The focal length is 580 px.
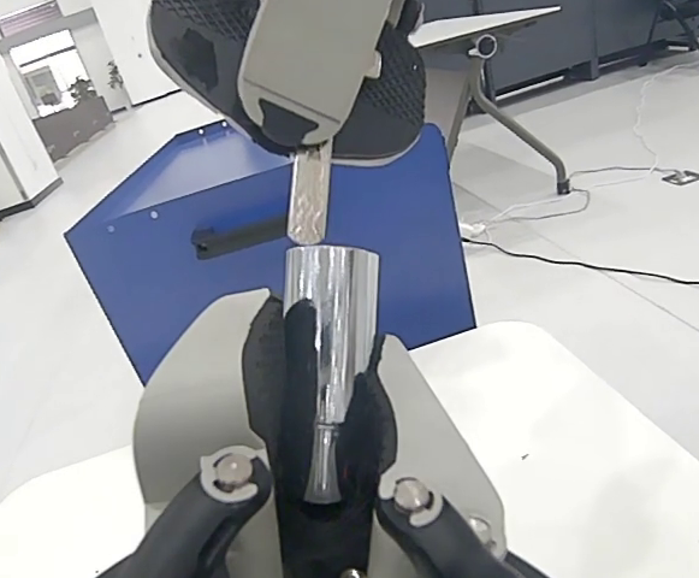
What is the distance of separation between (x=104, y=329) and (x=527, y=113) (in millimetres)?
2999

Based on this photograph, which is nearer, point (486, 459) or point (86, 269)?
point (486, 459)

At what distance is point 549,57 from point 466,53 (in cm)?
218.3

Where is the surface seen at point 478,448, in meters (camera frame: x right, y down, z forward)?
(0.105, 0.130, 0.463)

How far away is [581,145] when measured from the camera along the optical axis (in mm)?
3124

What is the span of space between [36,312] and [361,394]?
3377 mm

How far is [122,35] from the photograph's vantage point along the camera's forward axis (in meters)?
6.747

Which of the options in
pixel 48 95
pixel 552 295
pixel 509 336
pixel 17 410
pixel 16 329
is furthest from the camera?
pixel 48 95

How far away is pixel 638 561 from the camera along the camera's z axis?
336 millimetres

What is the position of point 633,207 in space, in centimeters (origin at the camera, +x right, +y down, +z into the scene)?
(110.9, -31.5, 230.7)

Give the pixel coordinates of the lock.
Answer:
[329, 307]

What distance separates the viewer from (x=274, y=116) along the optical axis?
0.110m

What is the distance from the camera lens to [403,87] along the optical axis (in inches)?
5.42

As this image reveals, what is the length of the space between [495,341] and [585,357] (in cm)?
107.8

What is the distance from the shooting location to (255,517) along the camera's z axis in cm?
7.9

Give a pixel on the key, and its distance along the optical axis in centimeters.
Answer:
(308, 199), 12.0 centimeters

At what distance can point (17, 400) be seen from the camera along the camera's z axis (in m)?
2.152

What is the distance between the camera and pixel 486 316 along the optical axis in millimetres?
1875

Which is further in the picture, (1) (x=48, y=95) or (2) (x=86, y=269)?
(1) (x=48, y=95)
